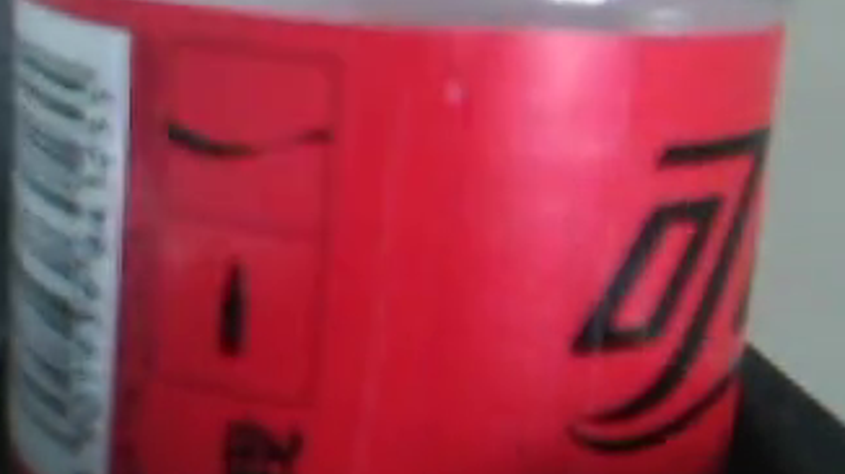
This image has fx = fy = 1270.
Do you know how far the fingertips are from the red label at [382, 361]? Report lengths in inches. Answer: 1.6 in
